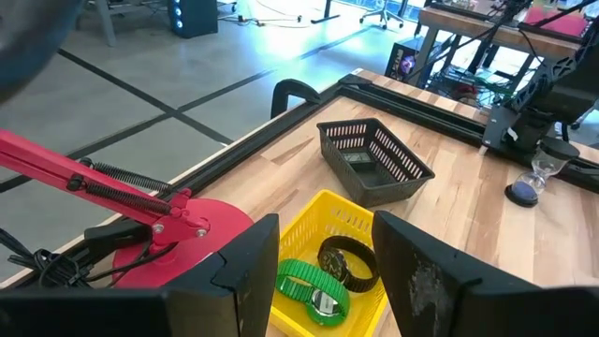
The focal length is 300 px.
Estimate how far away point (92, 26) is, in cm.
322.2
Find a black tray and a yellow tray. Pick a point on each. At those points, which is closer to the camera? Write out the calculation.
Black tray: pixel (375, 160), depth ~ 49.5 cm
Yellow tray: pixel (329, 229), depth ~ 36.3 cm
Compare the depths: 36.3 < 49.5
Closer to the camera: yellow tray
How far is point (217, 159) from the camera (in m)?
0.438
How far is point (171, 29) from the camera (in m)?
3.442
